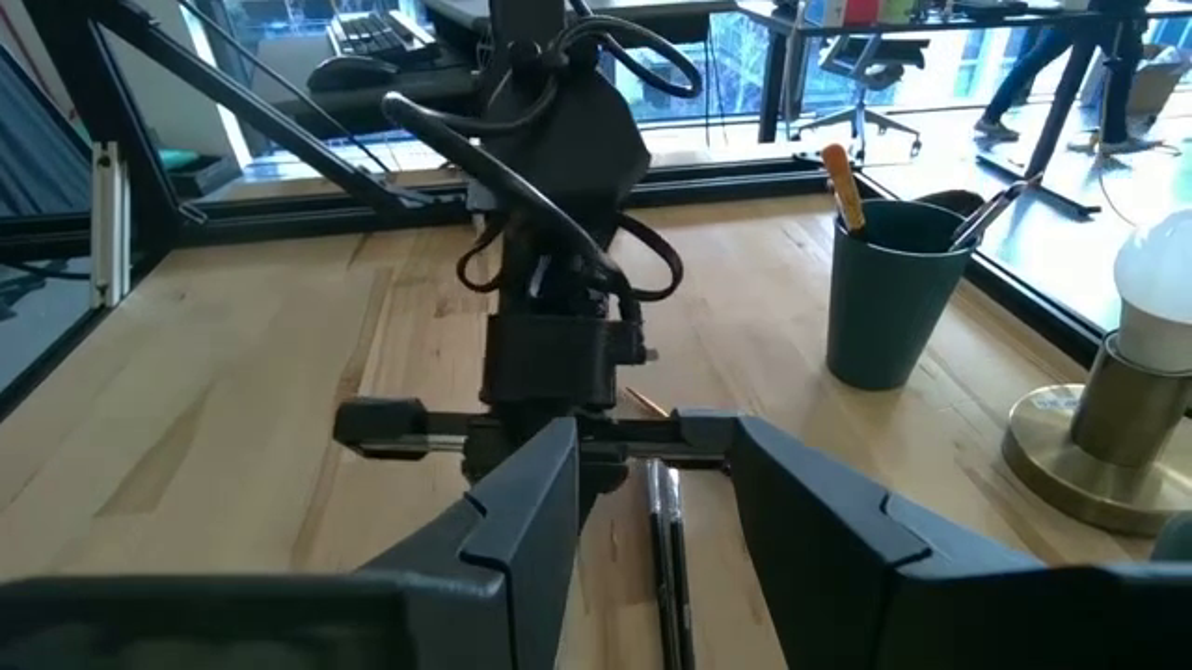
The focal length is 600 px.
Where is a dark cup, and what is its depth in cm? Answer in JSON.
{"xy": [896, 267], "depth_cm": 33.8}
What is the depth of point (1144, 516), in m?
0.293
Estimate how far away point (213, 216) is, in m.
0.619
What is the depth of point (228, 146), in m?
3.178
